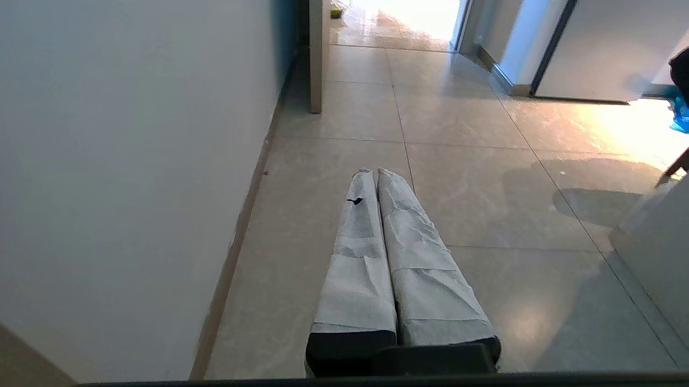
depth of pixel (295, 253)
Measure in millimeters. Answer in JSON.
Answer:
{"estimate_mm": 1095}
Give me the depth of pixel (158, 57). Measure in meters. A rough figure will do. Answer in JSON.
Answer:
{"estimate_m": 0.54}
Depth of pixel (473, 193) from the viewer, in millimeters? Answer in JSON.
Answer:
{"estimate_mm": 1363}
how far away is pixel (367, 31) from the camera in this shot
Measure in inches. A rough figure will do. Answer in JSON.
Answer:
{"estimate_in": 108}
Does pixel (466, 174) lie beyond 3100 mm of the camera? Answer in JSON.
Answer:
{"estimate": false}
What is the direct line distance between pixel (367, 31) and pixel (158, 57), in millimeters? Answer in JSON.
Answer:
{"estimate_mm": 2519}
